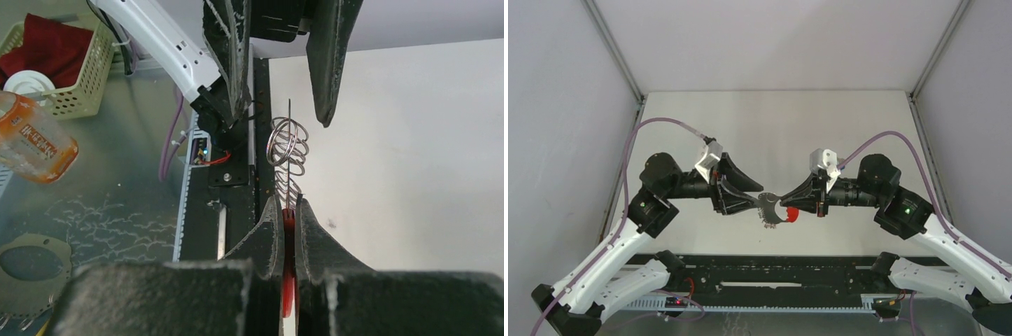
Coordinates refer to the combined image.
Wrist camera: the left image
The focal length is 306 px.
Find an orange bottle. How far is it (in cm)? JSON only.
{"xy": [30, 137], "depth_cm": 48.6}
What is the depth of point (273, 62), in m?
0.723
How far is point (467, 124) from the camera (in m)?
0.590
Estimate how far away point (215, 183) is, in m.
0.533
